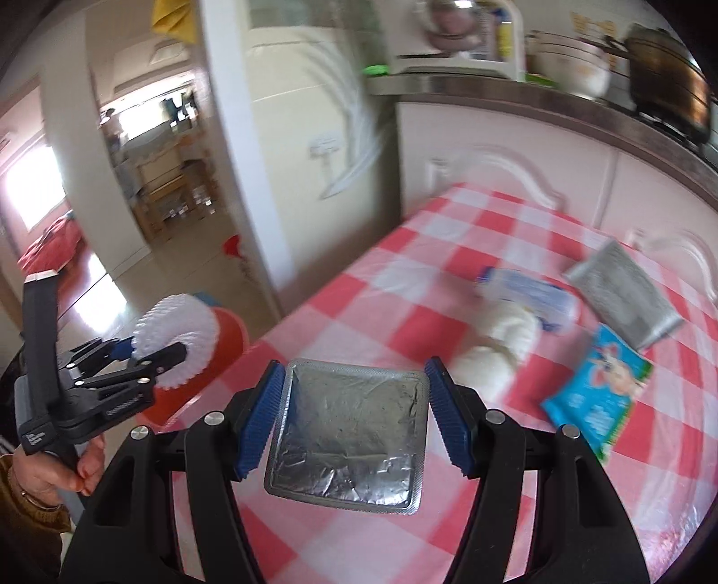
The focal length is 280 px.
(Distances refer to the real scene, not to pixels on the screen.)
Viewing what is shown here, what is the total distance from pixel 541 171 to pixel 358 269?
0.344 metres

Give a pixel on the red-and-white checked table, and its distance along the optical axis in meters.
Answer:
[404,288], 0.273 meters

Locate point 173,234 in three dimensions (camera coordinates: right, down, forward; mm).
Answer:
(-1539, -491, 1918)

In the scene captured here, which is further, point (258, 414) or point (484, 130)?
point (484, 130)

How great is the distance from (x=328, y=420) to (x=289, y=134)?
0.457 metres

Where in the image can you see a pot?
(664, 72)

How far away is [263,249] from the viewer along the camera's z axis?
431mm

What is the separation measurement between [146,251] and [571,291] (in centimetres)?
247.4

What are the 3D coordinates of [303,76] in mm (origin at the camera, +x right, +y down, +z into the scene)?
(-91, -378, 364)

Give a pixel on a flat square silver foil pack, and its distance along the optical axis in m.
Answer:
[348, 431], 0.097 m

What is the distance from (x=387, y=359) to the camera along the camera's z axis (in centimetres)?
21.7

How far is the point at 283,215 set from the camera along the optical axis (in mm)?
475

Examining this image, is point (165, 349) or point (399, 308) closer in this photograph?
point (165, 349)

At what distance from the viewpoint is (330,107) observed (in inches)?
17.23

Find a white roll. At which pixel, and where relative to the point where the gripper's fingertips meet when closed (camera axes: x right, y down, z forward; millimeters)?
[507, 346], offset (108, 2, 44)

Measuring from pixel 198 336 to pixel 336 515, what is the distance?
185 mm

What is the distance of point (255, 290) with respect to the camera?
1.243 metres

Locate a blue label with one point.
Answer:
(530, 292)

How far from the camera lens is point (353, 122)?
1.572 ft

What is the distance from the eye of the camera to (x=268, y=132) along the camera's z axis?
374mm

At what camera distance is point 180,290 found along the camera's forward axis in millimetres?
1331

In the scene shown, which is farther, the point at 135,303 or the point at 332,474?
the point at 135,303

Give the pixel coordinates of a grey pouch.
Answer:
[624, 297]
